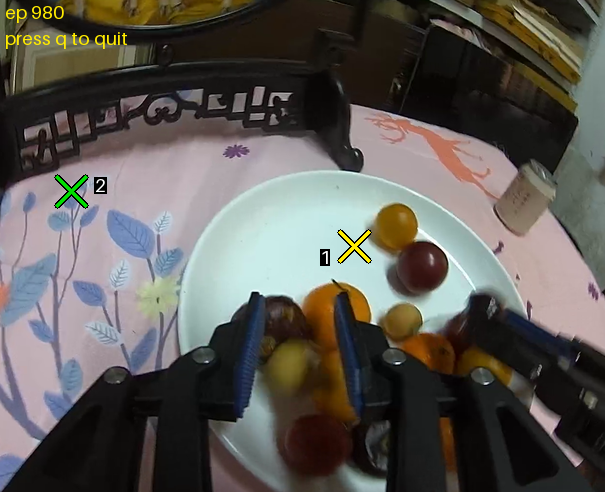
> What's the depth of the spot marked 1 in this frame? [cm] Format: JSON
{"estimate_cm": 23.5}
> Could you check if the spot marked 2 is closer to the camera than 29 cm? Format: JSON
{"estimate": true}
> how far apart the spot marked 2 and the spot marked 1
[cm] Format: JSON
{"estimate_cm": 24.6}
